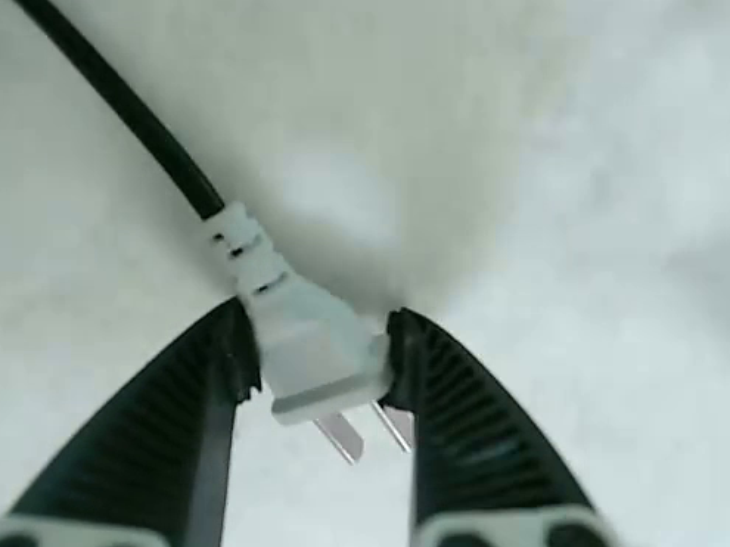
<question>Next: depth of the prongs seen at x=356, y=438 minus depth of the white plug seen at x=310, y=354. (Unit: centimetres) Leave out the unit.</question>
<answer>2.6</answer>
